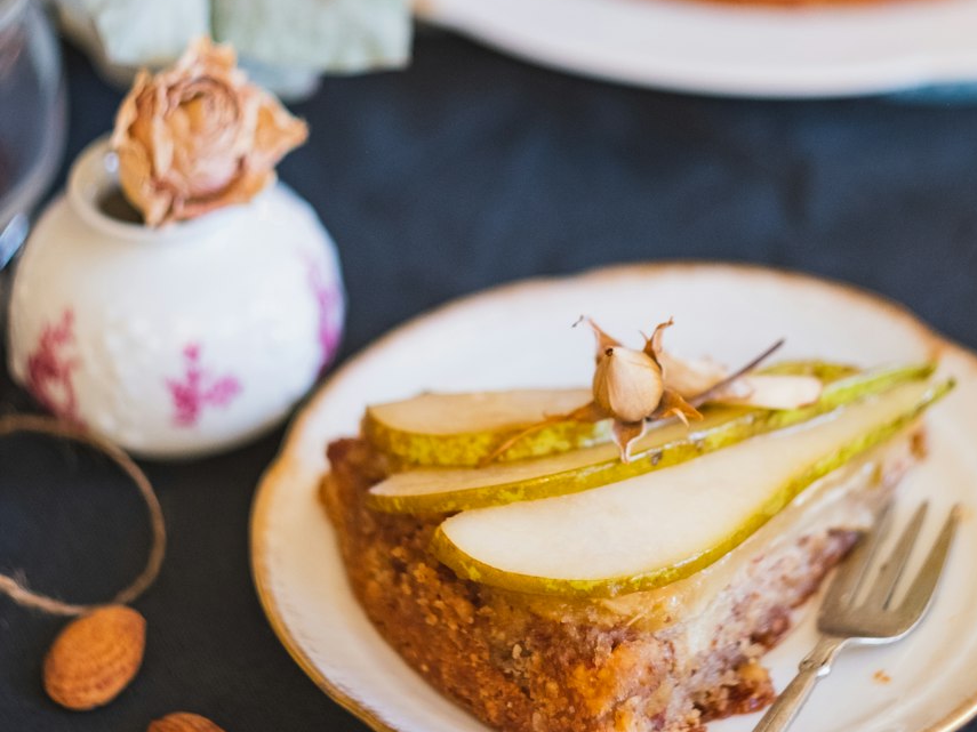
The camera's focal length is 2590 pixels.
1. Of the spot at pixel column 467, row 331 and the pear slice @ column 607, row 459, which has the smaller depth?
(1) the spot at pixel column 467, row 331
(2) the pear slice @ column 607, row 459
(2)
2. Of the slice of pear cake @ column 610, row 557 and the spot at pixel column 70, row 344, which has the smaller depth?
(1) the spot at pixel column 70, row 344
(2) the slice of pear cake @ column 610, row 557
(2)
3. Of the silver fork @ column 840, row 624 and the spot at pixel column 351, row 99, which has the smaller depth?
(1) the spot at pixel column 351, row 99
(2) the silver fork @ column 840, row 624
(2)
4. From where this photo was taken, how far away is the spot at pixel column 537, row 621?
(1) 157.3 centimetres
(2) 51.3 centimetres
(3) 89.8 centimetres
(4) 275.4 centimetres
(2)
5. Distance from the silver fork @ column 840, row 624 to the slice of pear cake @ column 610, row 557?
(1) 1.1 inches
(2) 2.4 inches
(2)
